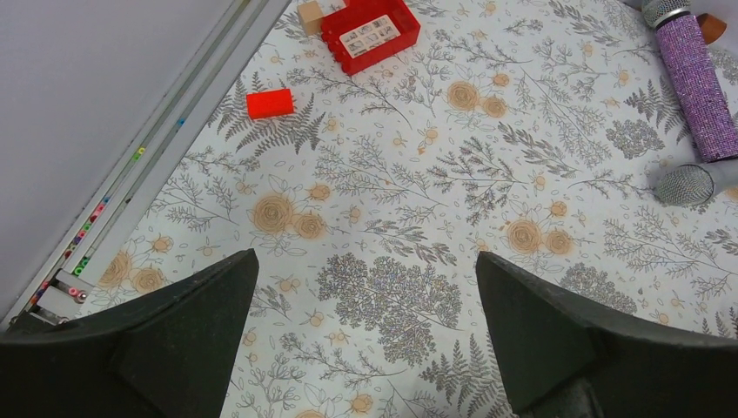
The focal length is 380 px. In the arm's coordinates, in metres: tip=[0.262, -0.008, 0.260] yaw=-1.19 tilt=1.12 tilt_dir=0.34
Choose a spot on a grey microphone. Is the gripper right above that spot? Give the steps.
Grey microphone: pixel (695, 182)
Spot straight below the gripper: (346, 288)
Error right in the image ≈ 0.380 m
Error up in the image ≈ 0.114 m
Image right, in the arm's axes = (cos(yaw), sin(yaw)) = (cos(-1.19), sin(-1.19)) = (0.372, -0.928)
Image up, in the arm's axes = (-sin(yaw), cos(yaw)) = (0.928, 0.372)
Move = error right × image right + error up × image up = 0.380 × (0.372, -0.928) + 0.114 × (0.928, 0.372) = (0.247, -0.310) m
New position = tip + move = (0.262, -0.008) + (0.247, -0.310) = (0.509, -0.318) m
Length of the move = √(0.247² + (-0.310)²) = 0.396 m
Lined up (within 0.02 m)? 0.396 ≥ 0.02, so no
